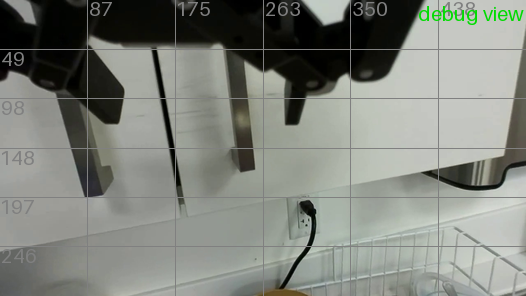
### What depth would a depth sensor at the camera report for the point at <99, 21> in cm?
8.4 cm

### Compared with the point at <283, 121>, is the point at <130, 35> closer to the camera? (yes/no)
yes

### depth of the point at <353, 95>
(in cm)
27.2 cm

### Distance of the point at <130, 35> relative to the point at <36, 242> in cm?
22.9 cm

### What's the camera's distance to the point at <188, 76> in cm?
24.0 cm

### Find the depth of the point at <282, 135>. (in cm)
26.7 cm

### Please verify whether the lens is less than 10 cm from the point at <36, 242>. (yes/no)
no

